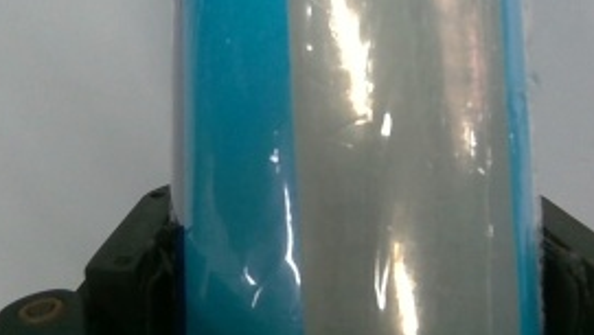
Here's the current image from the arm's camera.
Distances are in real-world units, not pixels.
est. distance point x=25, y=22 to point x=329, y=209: 13 cm
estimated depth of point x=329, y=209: 6 cm
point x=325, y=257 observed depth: 6 cm
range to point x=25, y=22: 14 cm
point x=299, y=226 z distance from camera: 6 cm
